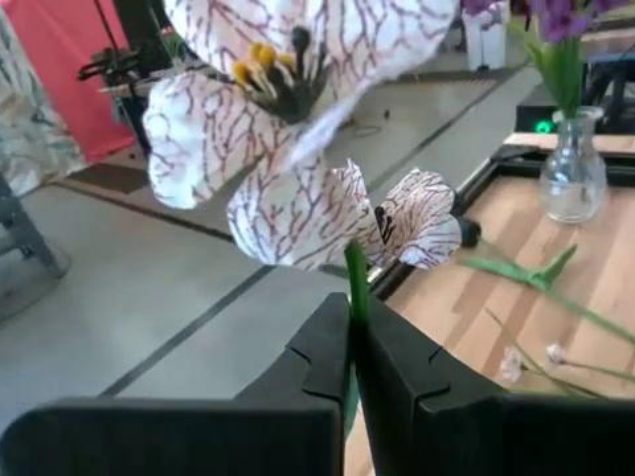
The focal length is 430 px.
### Say the depth of the white flower sprig seen at (285, 91). Answer in cm.
Around 8.7 cm.

### Say the depth of the spot at (327, 347). Answer in cm.
Around 7.5 cm.

### Say the depth of the spot at (28, 131). Answer in cm.
Around 431.8 cm.

